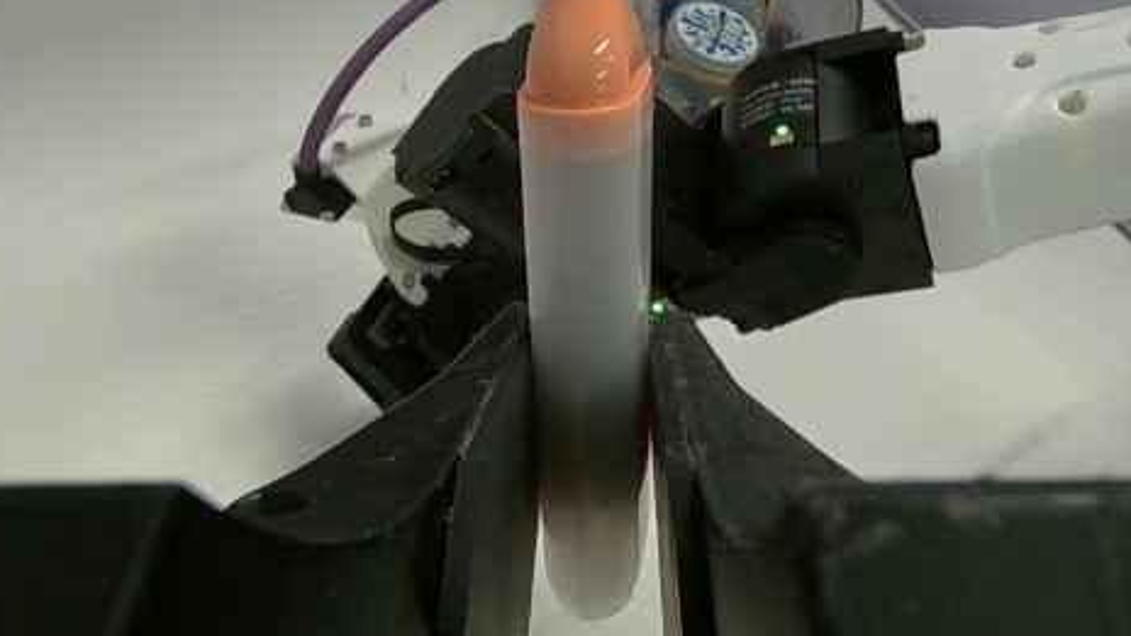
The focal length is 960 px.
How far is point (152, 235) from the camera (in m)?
0.502
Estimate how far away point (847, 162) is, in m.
0.276
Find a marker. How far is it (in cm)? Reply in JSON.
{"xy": [583, 103], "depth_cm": 9.8}
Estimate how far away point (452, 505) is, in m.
0.073
